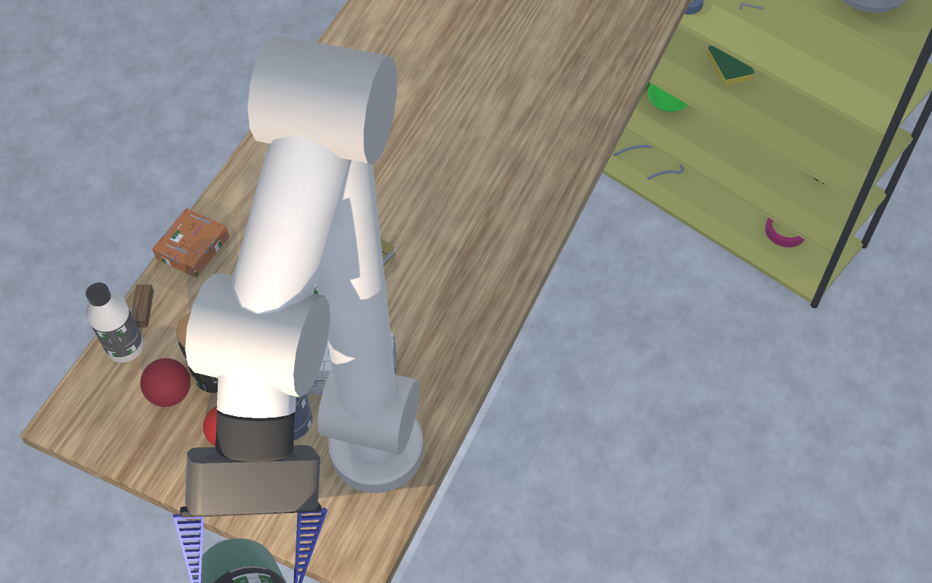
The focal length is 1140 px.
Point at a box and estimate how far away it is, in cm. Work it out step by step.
Pixel: (191, 243)
Edge pixels: (171, 266), (210, 218)
Apparent size = sqrt((210 - 171)**2 + (266 - 218)**2) = 62 px
Real size ~ 9.3 cm
Distance = focal length * real size / apparent size = 1140 * 9.3 / 62 = 171.0 cm
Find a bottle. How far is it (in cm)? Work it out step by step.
Pixel: (113, 323)
Edge pixels: (95, 331), (130, 312)
Apparent size = sqrt((130 - 95)**2 + (331 - 312)**2) = 40 px
Real size ~ 5.3 cm
Distance = focal length * real size / apparent size = 1140 * 5.3 / 40 = 151.1 cm
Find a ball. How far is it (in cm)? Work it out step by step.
Pixel: (165, 382)
Edge pixels: (148, 365), (182, 399)
Apparent size = sqrt((182 - 148)**2 + (399 - 365)**2) = 48 px
Real size ~ 6.5 cm
Distance = focal length * real size / apparent size = 1140 * 6.5 / 48 = 154.4 cm
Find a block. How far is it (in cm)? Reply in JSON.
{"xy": [142, 304], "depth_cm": 164.4}
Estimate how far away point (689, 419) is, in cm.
246.6
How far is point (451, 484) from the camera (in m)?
2.39
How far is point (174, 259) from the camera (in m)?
1.68
